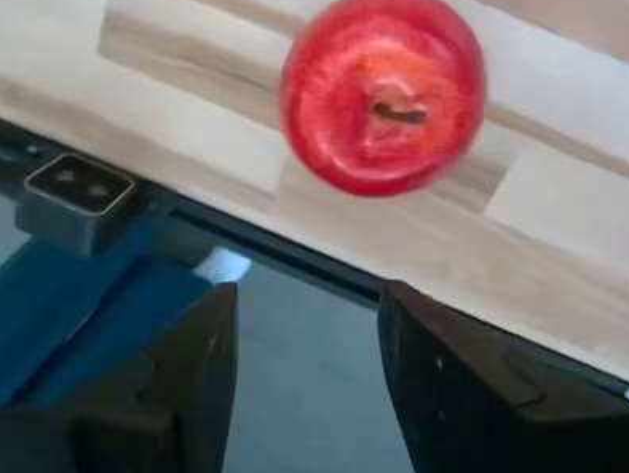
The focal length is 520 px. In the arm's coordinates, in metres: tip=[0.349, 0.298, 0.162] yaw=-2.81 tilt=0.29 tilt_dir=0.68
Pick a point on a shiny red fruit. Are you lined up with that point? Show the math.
Shiny red fruit: pixel (383, 90)
Going straight down, the gripper lands at: (357, 159)
Offset right in the image ≈ 0.006 m
Offset up in the image ≈ 0.024 m
Image right, in the arm's axes = (cos(yaw), sin(yaw)) = (cos(-2.81), sin(-2.81)) = (-0.946, -0.326)
Image up, in the arm's axes = (-sin(yaw), cos(yaw)) = (0.326, -0.946)
Move = offset right * image right + offset up * image up = 0.006 * (-0.946, -0.326) + 0.024 * (0.326, -0.946) = (0.002, -0.025) m
Goal = tip + move = (0.349, 0.298) + (0.002, -0.025) = (0.351, 0.273) m
Length of the move = sqrt(0.002^2 + (-0.025)^2) = 0.025 m
Lined up (within 0.02 m)? 0.025 >= 0.02, so no
